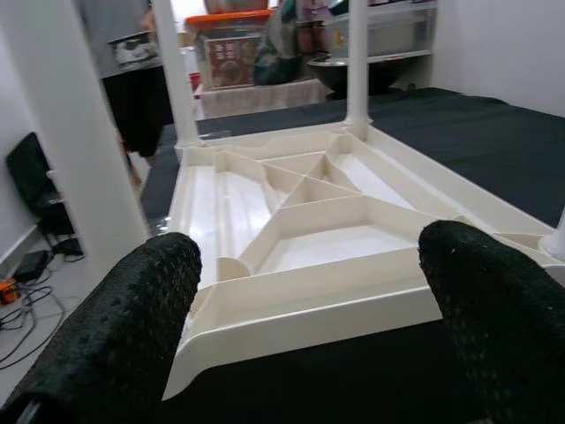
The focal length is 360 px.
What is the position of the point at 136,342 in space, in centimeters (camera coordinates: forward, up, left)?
(6.5, -2.4, 2.7)

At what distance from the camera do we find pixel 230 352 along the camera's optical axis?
224 millimetres

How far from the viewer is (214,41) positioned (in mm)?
1385

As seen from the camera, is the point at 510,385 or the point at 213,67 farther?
the point at 213,67

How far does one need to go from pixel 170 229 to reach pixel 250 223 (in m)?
0.085

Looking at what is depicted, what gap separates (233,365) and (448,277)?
177 millimetres

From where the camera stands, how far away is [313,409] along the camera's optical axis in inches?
9.64

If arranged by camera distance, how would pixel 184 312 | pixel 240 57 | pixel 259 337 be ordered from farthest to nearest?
pixel 240 57 > pixel 259 337 > pixel 184 312

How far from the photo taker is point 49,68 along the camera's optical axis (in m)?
0.143

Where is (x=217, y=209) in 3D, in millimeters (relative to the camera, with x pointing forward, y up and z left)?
(444, 2, 85)

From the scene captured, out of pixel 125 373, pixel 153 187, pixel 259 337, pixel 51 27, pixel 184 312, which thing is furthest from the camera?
pixel 153 187

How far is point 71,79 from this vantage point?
14.6 cm

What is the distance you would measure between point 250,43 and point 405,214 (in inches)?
49.21

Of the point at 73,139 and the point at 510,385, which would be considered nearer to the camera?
the point at 510,385

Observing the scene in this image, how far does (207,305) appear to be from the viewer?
0.254m

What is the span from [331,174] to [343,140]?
13.8 centimetres

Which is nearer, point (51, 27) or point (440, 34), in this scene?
point (51, 27)

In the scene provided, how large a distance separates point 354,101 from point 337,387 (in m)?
0.552

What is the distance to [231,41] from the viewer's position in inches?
54.80

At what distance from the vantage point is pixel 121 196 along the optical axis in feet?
0.566

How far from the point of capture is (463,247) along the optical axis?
8.0cm

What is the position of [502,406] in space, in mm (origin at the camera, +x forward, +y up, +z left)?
(70, -38, -42)

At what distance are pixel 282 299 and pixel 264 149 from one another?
396 mm
